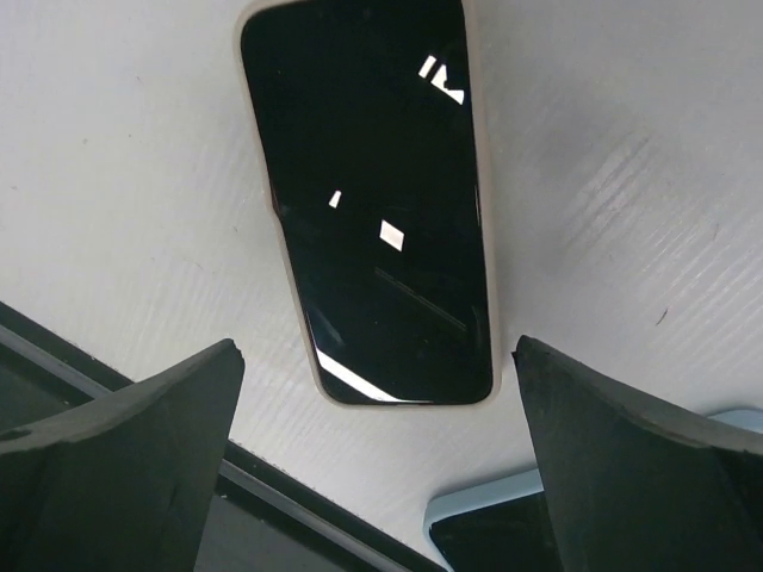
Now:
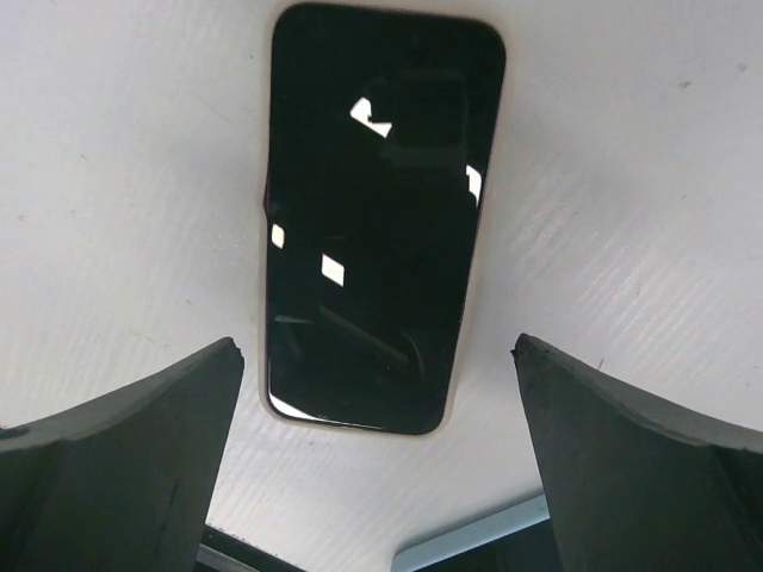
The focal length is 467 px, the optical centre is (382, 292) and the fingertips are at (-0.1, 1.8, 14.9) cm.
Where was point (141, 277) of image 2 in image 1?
[191, 202]
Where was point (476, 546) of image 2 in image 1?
[516, 497]
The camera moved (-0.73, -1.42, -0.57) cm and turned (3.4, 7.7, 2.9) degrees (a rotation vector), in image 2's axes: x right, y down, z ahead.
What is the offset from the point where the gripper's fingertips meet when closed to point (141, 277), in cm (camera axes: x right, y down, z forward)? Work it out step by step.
In image 1: (191, 202)
Lens distortion: small
Without the rotation = (191, 202) rotated by (-3.4, -7.7, -2.9) degrees = (111, 237)
Parallax in y = 237 - 277 = -40 px
Pixels from centre = 237 - 292 = -55 px
Depth = (focal length * move down - pixels from centre * move ahead) / parallax = (467 * (-1.42) - (-55) * (-0.57)) / (-40) = (-663.14 - 31.35) / (-40) = -694.49 / (-40) = 17.4 cm
Right of the camera = (x - centre x) * depth / focal length = (141 - 382) * 17.4 / 467 = -9.0 cm
Down from the camera = (y - centre y) * depth / focal length = (277 - 292) * 17.4 / 467 = -0.6 cm
From the fingertips = (right, down, depth) - fingertips = (-9.0, -0.6, 17.4) - (-0.1, 1.8, 14.9) = (-8.9, -2.4, 2.5) cm
Is that point where the fingertips would close? no
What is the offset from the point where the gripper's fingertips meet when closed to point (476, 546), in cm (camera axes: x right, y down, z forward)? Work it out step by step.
In image 1: (516, 497)
Lens distortion: small
Without the rotation = (516, 497) rotated by (-3.4, -7.7, -2.9) degrees = (464, 519)
Parallax in y = 519 - 546 = -27 px
Pixels from centre = 519 - 292 = 227 px
Depth = (focal length * move down - pixels from centre * move ahead) / parallax = (467 * (-1.42) - 227 * (-0.57)) / (-27) = (-663.14 - (-129.39)) / (-27) = -533.75 / (-27) = 19.8 cm
Right of the camera = (x - centre x) * depth / focal length = (476 - 382) * 19.8 / 467 = 4.0 cm
Down from the camera = (y - centre y) * depth / focal length = (546 - 292) * 19.8 / 467 = 10.8 cm
From the fingertips = (right, down, depth) - fingertips = (4.0, 10.8, 19.8) - (-0.1, 1.8, 14.9) = (4.1, 9.0, 4.9) cm
Is that point where the fingertips would close? no
